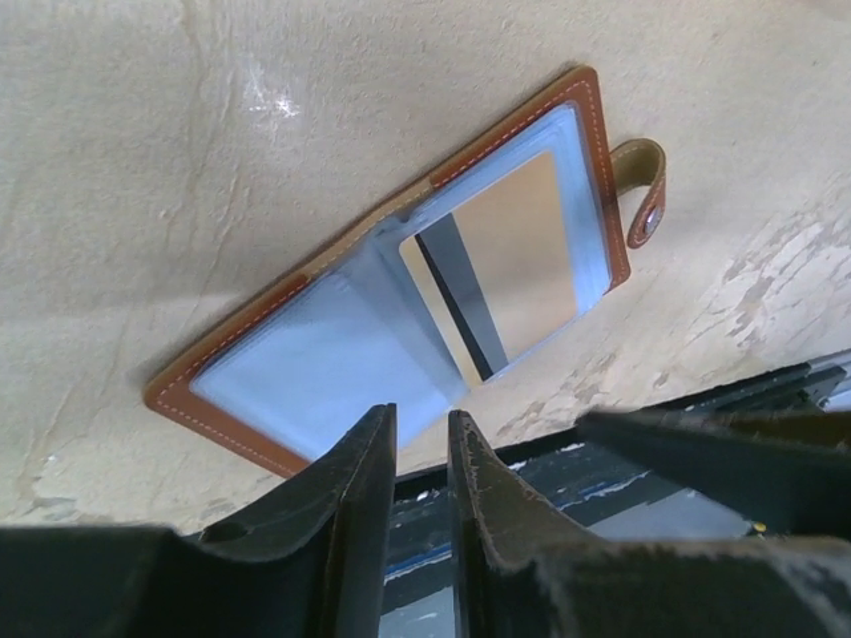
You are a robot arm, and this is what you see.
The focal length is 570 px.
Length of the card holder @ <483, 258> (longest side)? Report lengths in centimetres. 17.2
